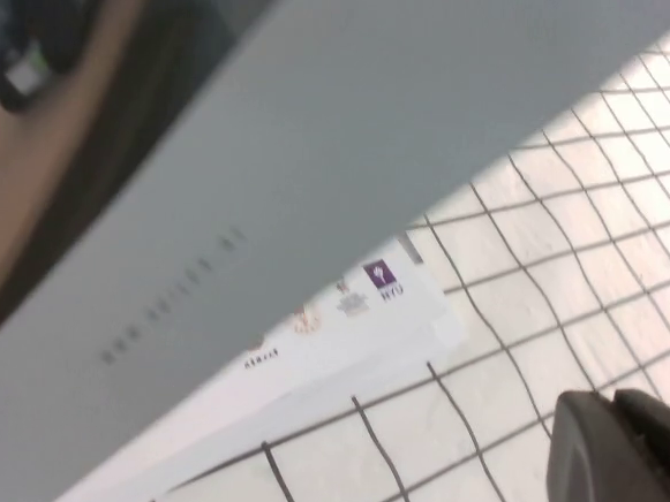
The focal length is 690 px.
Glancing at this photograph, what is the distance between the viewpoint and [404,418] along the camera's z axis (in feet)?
1.143

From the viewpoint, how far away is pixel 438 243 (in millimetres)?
437

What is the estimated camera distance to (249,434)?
302 millimetres

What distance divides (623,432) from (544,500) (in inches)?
11.70

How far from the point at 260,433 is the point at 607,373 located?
24.8 centimetres

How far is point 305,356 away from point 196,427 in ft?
0.212

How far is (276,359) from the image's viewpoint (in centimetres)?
31.8

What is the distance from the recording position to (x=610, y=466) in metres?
0.086

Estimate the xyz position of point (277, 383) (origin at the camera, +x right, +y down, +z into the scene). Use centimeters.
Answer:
(-2.6, 6.0, 31.3)

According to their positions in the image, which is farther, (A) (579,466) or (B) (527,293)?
(B) (527,293)

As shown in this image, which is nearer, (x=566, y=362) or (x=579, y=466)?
(x=579, y=466)

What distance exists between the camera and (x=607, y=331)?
18.44 inches

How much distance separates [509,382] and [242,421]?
170 mm

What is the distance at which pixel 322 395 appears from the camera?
33.0 centimetres

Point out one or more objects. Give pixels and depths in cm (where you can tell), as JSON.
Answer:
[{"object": "book", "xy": [353, 314], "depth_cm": 35.7}, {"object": "raised page", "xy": [317, 188]}]

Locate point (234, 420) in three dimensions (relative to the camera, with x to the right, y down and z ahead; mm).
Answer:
(-43, 73, 297)

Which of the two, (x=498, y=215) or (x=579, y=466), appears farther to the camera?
(x=498, y=215)

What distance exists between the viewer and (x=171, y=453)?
0.276 m
